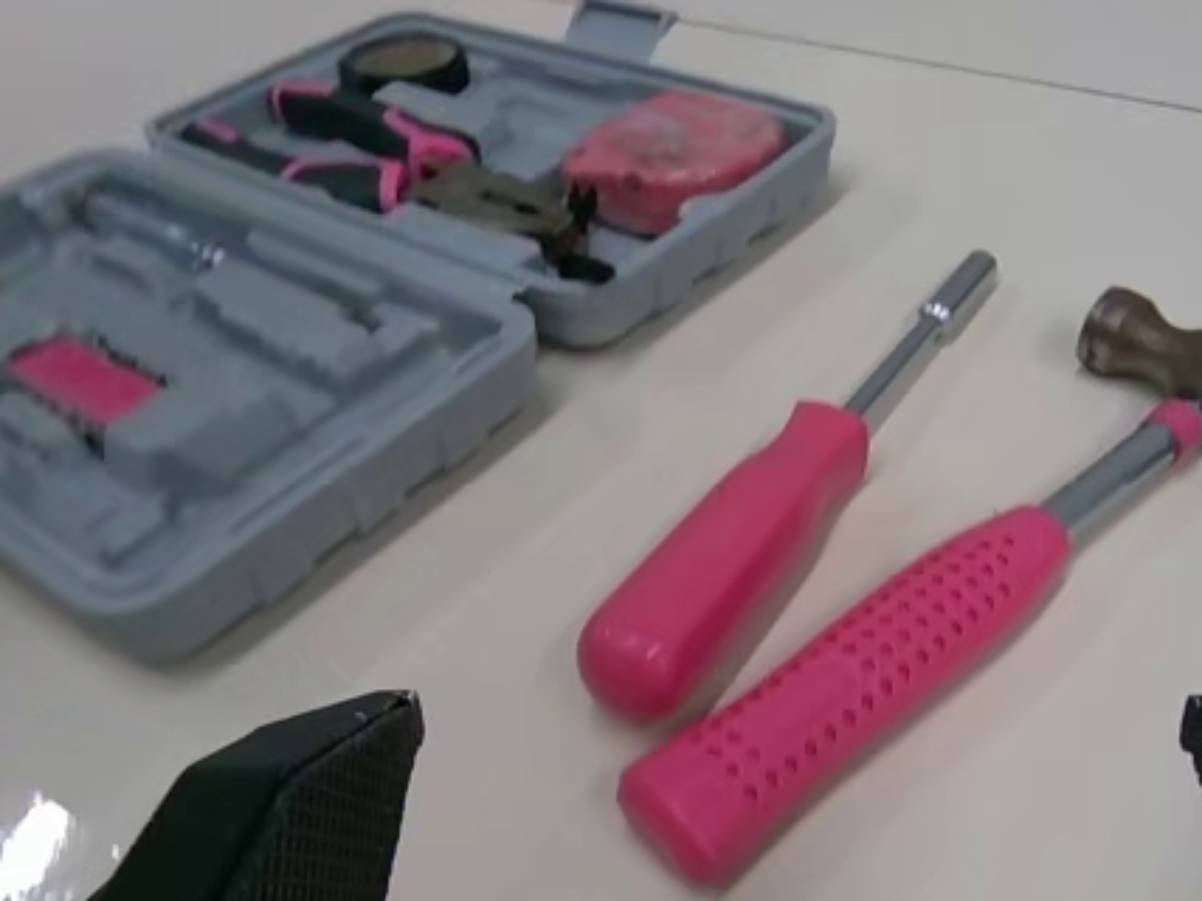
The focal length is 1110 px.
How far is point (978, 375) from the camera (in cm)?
26.0
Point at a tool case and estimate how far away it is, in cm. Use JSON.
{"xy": [167, 367], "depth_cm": 27.5}
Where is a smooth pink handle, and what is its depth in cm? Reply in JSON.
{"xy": [693, 603], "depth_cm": 19.7}
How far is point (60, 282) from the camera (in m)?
0.317
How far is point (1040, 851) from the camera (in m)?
0.179
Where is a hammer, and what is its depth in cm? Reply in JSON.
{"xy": [724, 786], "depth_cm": 17.8}
